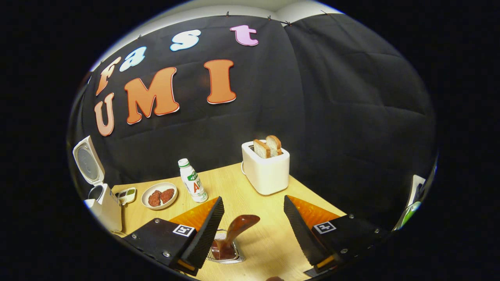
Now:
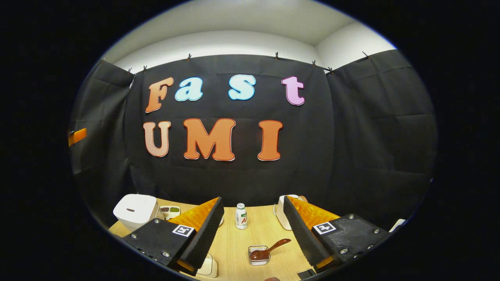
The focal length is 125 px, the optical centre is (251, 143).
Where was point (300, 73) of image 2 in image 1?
[253, 23]
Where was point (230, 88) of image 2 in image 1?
[172, 43]
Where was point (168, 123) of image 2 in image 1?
[112, 94]
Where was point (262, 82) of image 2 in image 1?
[208, 32]
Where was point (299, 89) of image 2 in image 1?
[251, 33]
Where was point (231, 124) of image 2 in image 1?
[171, 72]
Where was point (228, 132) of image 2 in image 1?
[169, 80]
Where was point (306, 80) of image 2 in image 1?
[260, 28]
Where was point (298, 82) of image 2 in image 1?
[249, 28]
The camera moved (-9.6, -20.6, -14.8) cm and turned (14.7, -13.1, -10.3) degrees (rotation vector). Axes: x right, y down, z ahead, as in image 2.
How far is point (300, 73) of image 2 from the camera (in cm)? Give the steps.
Same point in image 1: (253, 23)
Lens distortion: too large to triangulate
Depth by eye ≈ 85.4 cm
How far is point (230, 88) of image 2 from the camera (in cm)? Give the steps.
Same point in image 1: (172, 43)
Lens distortion: too large to triangulate
Depth by eye ≈ 78.0 cm
